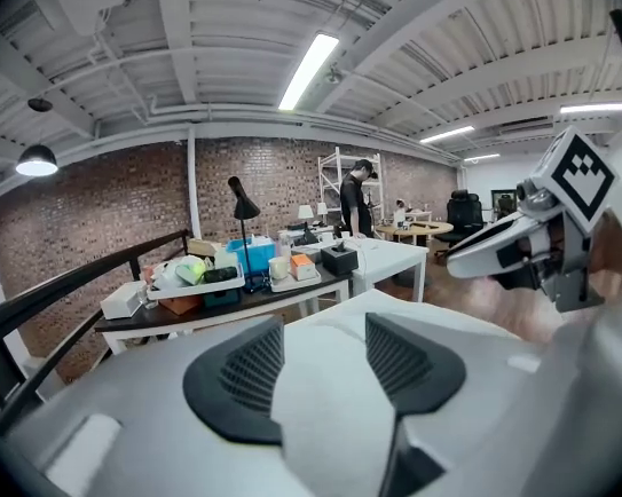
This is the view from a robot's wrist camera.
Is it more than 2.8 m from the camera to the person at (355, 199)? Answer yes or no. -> no
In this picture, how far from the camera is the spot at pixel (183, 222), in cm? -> 229.9 cm or so.
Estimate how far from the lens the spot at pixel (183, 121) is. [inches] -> I'd say 76.7 in.
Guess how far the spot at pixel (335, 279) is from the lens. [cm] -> Close to 80.5 cm.
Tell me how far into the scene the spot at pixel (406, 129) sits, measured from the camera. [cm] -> The camera is 347.1 cm from the spot at pixel (406, 129).
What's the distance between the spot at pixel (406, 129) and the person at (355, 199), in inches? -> That's roughly 146.7 in.
